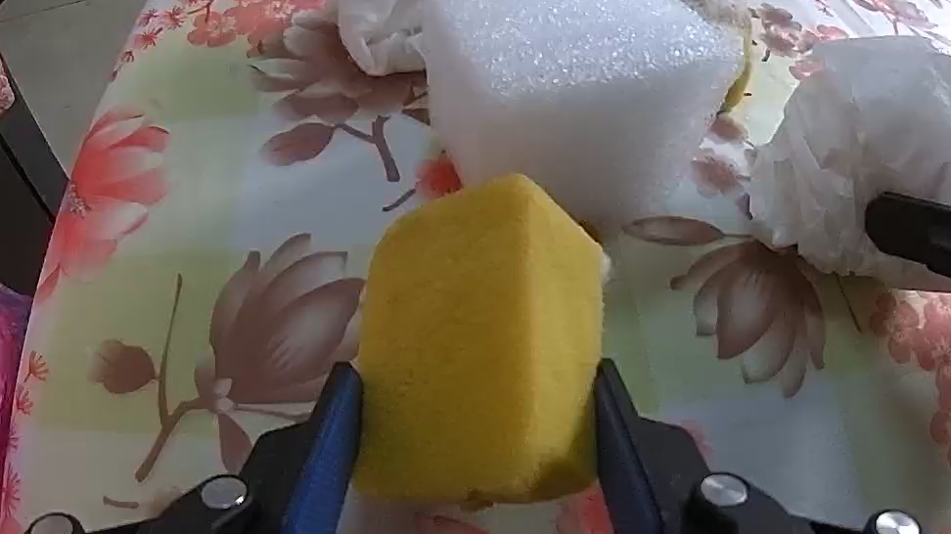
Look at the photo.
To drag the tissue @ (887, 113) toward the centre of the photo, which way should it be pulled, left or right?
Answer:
left
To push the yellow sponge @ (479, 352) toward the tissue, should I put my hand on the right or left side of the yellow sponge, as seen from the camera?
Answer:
left
